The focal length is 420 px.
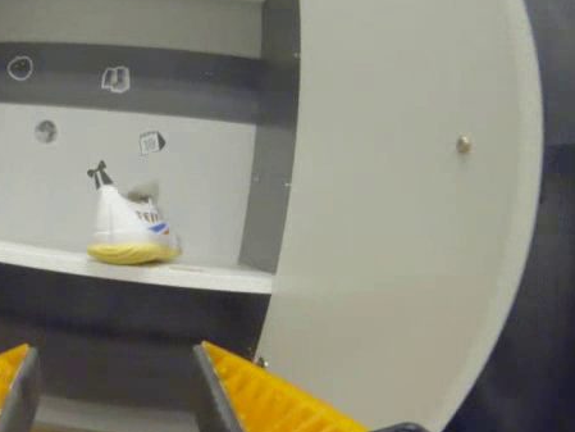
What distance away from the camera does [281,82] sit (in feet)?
1.687

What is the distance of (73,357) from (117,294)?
0.470 ft

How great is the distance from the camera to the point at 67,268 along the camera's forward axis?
1.069ft

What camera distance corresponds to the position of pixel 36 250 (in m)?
0.346

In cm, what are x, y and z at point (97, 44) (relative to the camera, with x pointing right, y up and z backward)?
(-28.3, 31.8, -55.4)

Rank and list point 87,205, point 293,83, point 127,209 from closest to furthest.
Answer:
point 127,209 → point 293,83 → point 87,205

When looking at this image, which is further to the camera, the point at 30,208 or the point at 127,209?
the point at 30,208

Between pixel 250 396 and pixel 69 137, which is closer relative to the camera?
pixel 250 396

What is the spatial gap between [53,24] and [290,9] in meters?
0.393

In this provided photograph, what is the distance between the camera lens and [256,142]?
64.6cm

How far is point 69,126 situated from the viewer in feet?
1.831

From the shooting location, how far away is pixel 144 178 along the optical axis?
607mm

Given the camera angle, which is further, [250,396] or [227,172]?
[227,172]

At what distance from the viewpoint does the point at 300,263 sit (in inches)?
15.23

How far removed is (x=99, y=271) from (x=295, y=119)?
27.6 centimetres

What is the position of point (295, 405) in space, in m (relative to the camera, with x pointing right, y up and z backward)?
(0.007, -0.060, -0.106)

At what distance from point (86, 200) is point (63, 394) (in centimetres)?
34.1

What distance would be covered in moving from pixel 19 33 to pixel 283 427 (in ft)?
2.341

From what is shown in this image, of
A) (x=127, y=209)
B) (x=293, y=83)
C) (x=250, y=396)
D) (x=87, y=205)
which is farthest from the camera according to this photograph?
(x=87, y=205)

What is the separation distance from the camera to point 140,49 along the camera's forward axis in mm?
577

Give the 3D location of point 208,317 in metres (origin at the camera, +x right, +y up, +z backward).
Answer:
(-0.125, -0.194, -0.668)

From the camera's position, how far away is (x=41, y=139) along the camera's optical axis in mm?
546

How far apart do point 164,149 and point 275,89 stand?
0.210 m
